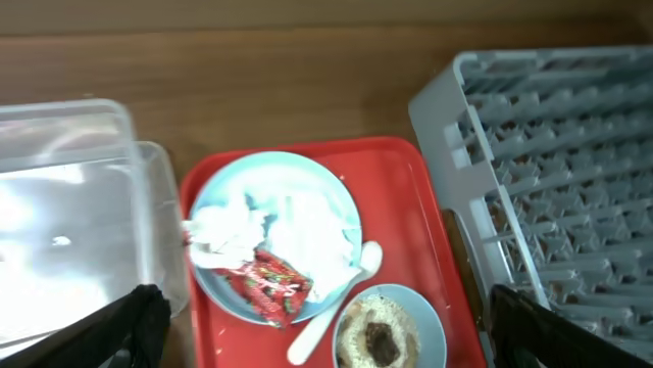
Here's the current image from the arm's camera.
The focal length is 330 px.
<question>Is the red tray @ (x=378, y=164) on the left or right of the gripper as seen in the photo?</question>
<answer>right</answer>
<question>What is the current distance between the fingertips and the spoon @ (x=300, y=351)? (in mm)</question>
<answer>282 millimetres</answer>
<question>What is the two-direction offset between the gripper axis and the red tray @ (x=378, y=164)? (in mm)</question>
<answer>right 66 millimetres; down 93 millimetres</answer>
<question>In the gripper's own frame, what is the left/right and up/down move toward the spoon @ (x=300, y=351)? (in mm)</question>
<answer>left 27 millimetres; down 231 millimetres</answer>
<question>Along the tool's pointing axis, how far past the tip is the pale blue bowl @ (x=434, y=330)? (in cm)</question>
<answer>17.2 centimetres</answer>
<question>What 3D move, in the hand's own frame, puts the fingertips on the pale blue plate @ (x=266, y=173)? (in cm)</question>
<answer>left 6.8 centimetres; down 8.2 centimetres; forward 27.4 centimetres</answer>
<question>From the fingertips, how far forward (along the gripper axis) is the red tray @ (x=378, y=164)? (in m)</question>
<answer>0.328 metres</answer>
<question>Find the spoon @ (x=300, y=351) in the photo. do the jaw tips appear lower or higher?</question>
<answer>higher</answer>
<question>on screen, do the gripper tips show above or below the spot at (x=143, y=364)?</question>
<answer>above</answer>
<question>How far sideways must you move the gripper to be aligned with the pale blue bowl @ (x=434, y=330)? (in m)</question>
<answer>right 0.112 metres</answer>
